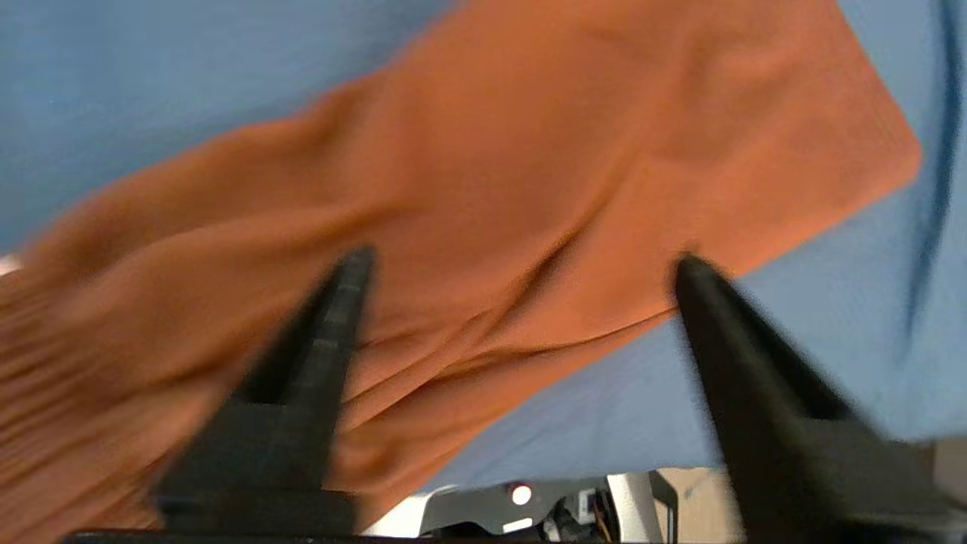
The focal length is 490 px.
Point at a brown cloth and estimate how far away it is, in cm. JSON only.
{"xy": [585, 137], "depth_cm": 23.5}
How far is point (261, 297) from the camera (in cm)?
20.8
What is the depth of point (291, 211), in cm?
20.9
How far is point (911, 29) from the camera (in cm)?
30.7
